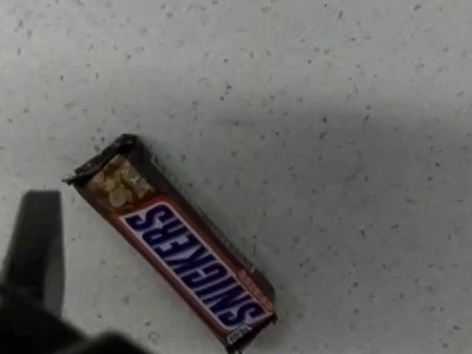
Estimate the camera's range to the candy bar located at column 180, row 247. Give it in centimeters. Roughly 34.4 centimetres.
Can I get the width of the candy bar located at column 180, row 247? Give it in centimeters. Roughly 3.1 centimetres.
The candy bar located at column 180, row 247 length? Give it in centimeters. Roughly 11.0 centimetres.
